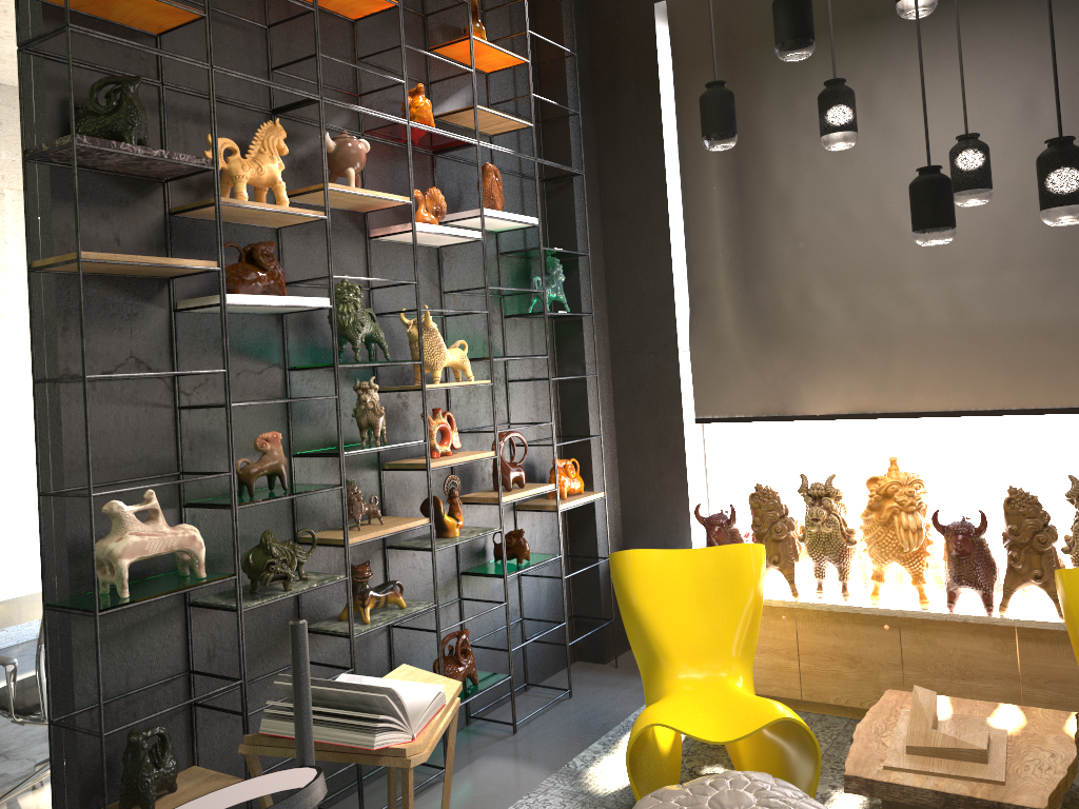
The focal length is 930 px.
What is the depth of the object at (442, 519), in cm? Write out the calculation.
Edge pixels: (449, 475), (454, 537)
Actual span: about 27.7 cm
Apparent span = sqrt((454 - 449)^2 + (537 - 475)^2) = 62 px
Depth = focal length * actual span / apparent span = 930 * 27.7 / 62 = 415.5 cm
